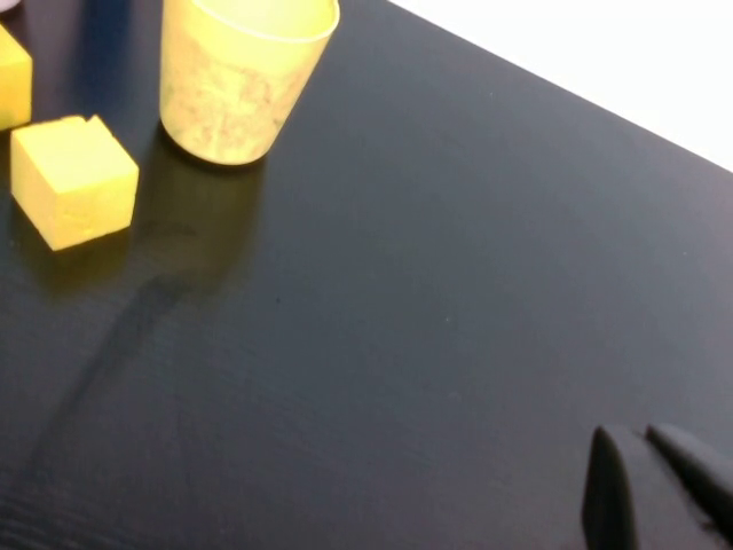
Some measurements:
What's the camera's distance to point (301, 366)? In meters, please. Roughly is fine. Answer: 0.30 meters
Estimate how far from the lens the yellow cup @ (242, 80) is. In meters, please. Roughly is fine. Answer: 0.33 meters
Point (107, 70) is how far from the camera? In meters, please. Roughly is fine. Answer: 0.38 meters
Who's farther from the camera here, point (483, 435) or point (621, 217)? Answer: Point (621, 217)
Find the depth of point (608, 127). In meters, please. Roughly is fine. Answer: 0.57 meters
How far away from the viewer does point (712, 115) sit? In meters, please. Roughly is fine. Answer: 0.61 meters
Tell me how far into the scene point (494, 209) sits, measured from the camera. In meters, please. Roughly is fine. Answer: 0.43 meters
